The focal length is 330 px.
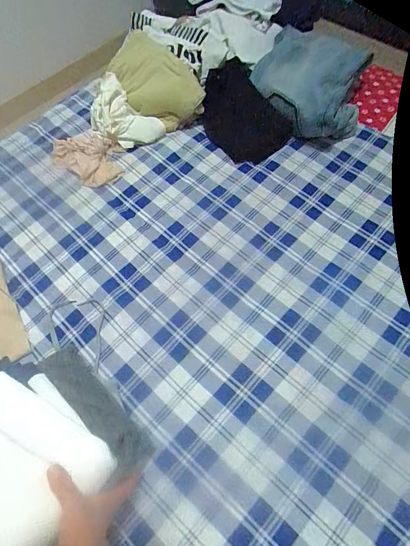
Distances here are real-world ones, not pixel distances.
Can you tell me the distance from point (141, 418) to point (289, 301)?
0.354 metres

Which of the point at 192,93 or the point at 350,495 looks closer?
the point at 350,495

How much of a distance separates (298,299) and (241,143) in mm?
451

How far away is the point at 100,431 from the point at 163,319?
0.231 m

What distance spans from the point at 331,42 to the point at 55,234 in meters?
0.780

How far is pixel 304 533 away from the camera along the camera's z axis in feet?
1.656

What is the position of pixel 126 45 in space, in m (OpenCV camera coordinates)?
(-0.202, -0.590, 0.856)

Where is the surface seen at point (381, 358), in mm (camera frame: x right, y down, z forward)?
(325, 158, 609)

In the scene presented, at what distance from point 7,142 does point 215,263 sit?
2.161 ft

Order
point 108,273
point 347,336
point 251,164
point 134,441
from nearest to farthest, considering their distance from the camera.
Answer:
1. point 134,441
2. point 347,336
3. point 108,273
4. point 251,164

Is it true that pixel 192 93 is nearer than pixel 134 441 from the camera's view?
No

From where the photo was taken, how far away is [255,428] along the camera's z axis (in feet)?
1.877

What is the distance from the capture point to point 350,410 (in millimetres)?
578

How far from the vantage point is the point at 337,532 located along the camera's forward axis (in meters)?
0.505

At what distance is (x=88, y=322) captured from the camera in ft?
2.187

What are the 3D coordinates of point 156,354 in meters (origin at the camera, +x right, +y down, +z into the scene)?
(-0.093, 0.156, 0.632)

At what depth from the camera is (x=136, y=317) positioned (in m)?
0.666

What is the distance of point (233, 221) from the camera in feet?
2.473

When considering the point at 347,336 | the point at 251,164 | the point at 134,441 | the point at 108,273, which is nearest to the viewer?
the point at 134,441

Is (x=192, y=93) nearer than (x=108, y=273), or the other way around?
(x=108, y=273)

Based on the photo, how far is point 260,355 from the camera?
624 mm

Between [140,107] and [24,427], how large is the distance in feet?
2.670

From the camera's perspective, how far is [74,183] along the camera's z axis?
81.1 centimetres
